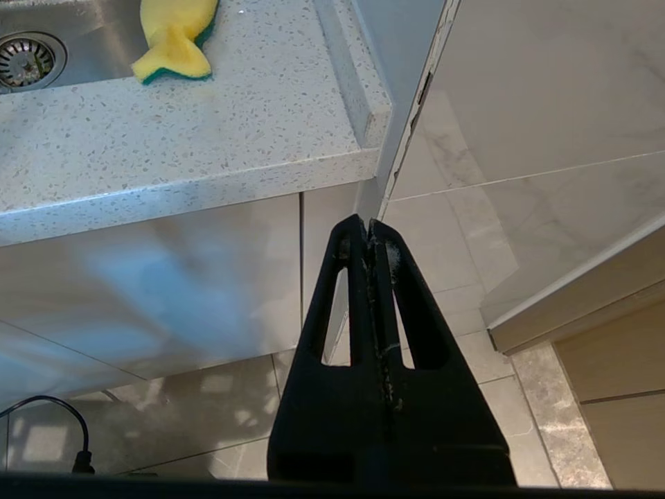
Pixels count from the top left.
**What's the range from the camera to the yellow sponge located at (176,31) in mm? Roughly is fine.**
315 mm

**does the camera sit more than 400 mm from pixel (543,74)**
no

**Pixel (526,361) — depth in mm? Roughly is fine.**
1010 mm

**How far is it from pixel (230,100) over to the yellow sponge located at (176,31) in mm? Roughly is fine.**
63 mm

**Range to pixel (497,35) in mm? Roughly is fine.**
211 mm

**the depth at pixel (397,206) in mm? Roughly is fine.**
357 mm

